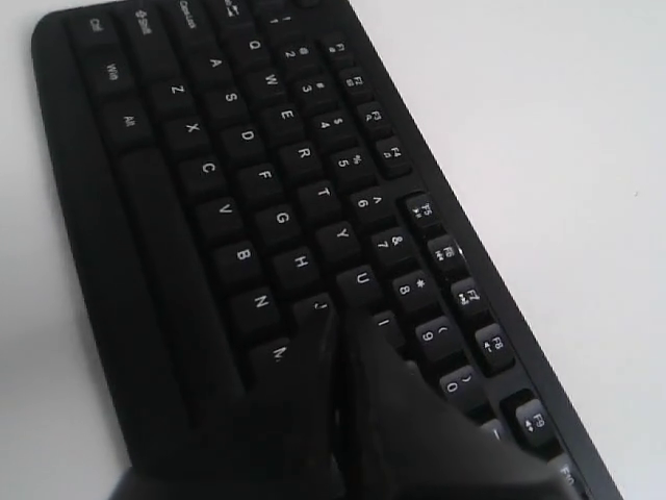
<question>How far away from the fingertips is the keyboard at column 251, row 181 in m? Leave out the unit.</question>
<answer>0.099</answer>
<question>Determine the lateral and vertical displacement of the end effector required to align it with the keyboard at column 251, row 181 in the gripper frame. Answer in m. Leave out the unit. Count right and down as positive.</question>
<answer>-0.032, -0.022</answer>
